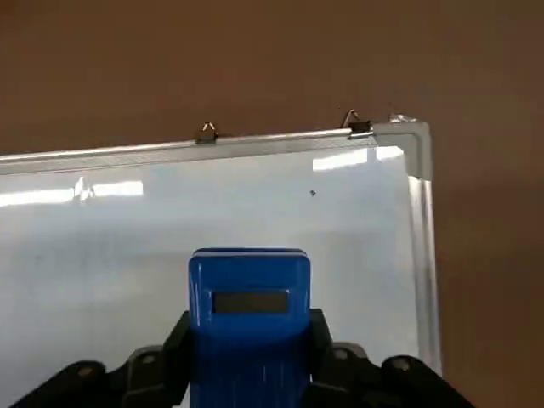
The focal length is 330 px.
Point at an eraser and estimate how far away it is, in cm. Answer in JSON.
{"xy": [248, 316], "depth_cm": 12.7}
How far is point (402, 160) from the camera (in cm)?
25.7
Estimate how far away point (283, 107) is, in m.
0.266
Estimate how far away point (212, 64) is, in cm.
26.4
